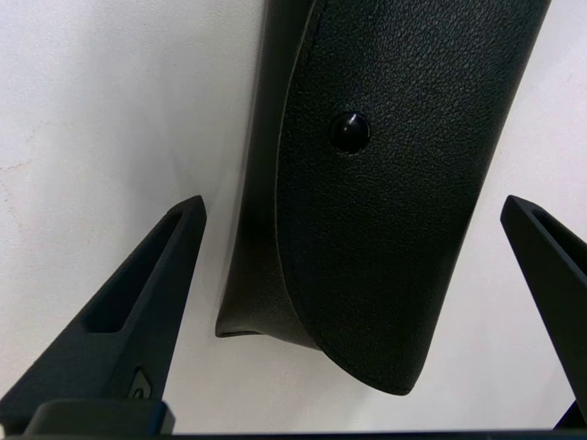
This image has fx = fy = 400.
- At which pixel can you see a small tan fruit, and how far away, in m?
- small tan fruit not found
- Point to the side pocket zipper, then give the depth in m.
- not in frame
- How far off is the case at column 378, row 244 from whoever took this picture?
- 0.108 m
